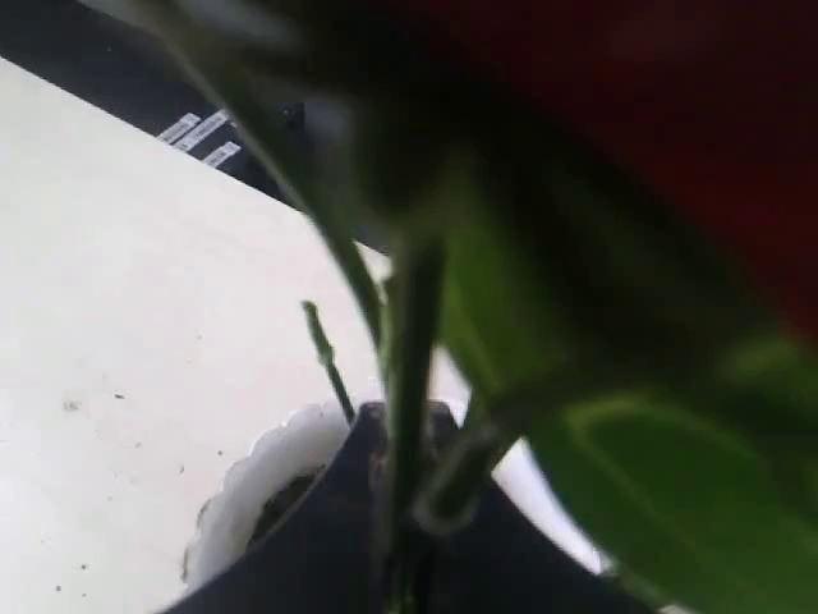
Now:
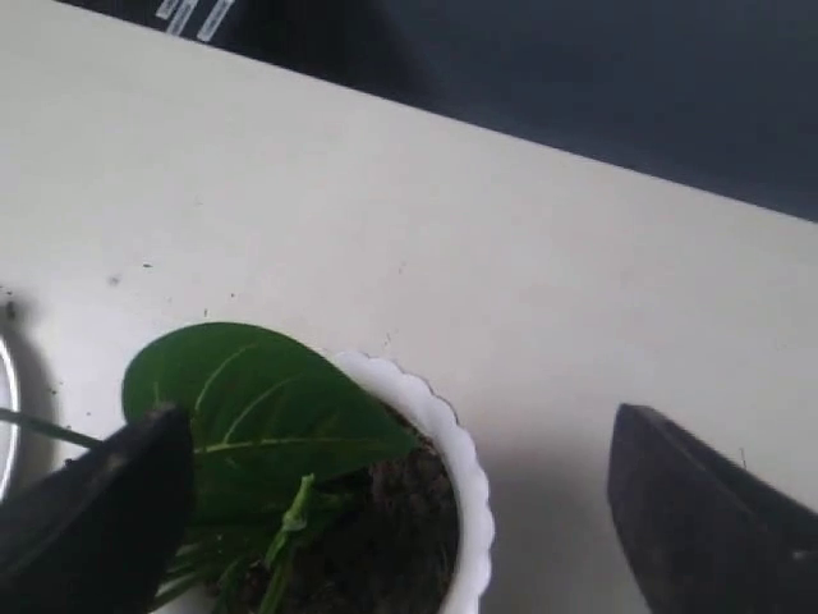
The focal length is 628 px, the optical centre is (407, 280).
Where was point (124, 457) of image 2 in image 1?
on the gripper
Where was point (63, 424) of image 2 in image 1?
out of view
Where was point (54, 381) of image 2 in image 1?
out of view
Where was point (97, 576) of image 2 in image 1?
on the gripper
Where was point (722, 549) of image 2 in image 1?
on the gripper
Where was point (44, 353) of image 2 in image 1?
out of view
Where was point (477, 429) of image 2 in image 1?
out of view
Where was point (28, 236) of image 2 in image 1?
out of view
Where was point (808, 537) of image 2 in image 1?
on the gripper
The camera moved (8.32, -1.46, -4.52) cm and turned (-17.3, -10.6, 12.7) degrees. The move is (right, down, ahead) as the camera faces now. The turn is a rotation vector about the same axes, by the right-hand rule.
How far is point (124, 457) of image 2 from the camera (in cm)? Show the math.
In image 1: it moves with the camera, so can't triangulate
Depth ≈ 9.3 cm
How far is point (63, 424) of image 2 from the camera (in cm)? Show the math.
In image 1: out of view, so can't triangulate
Depth ≈ 34.3 cm
